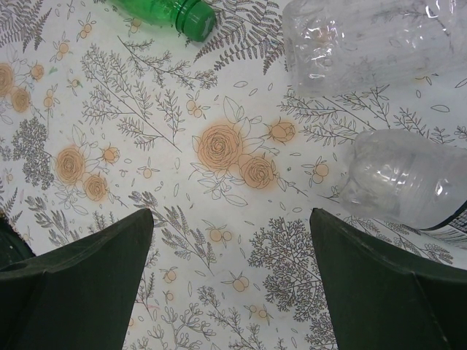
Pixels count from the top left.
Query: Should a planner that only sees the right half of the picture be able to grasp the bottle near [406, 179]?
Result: yes
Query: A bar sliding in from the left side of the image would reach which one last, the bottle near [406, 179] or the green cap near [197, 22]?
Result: the bottle
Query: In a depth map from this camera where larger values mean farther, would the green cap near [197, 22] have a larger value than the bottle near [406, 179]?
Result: yes
